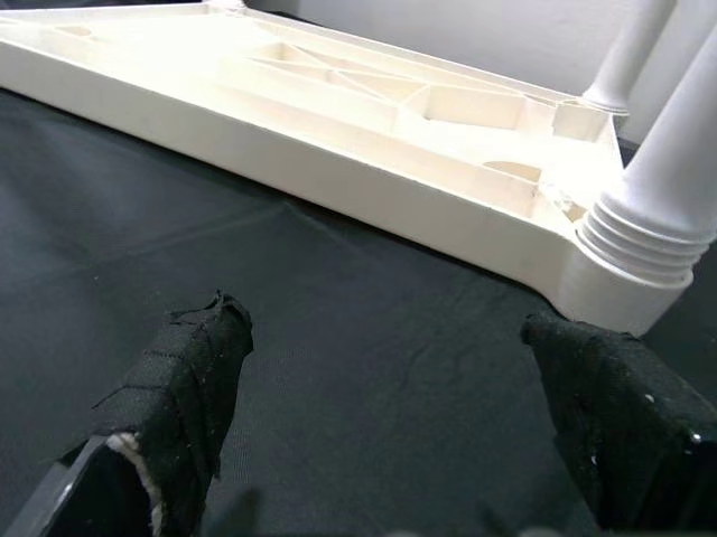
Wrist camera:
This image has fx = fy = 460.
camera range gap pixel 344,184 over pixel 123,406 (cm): 18.5
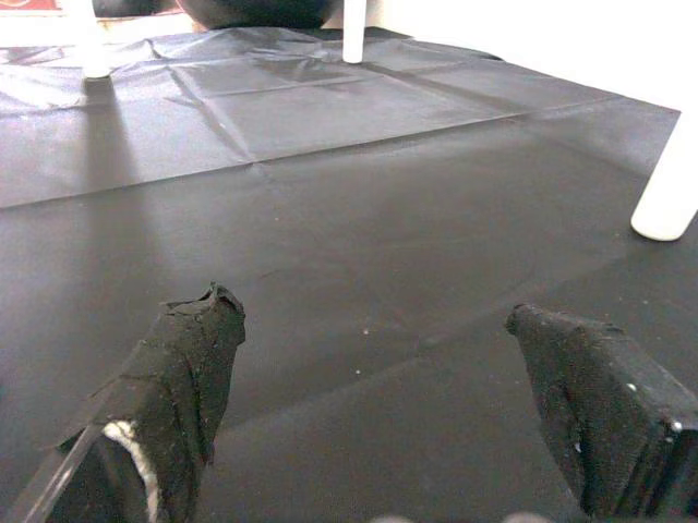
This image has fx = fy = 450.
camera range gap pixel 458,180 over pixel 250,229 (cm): 7.3
